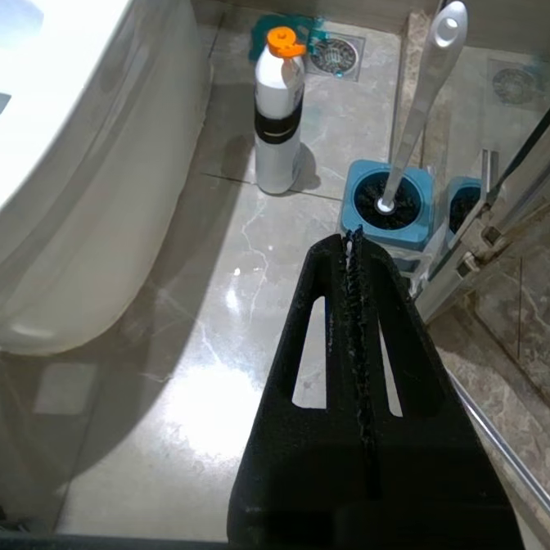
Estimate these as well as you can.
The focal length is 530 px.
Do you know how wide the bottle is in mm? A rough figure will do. About 58 millimetres, judging by the image.
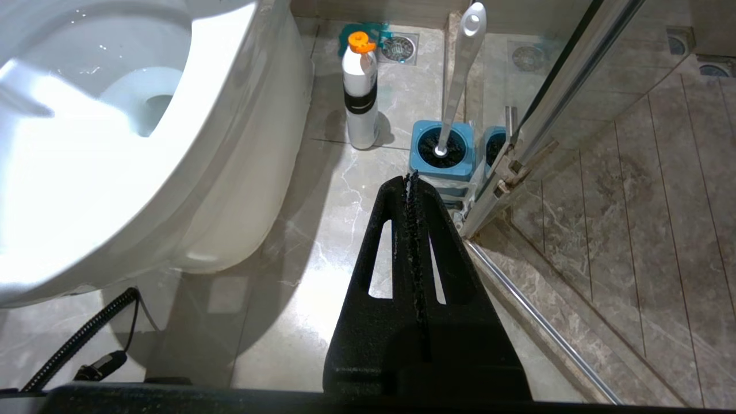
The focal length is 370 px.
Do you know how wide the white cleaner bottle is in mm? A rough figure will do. About 59 millimetres, judging by the image.
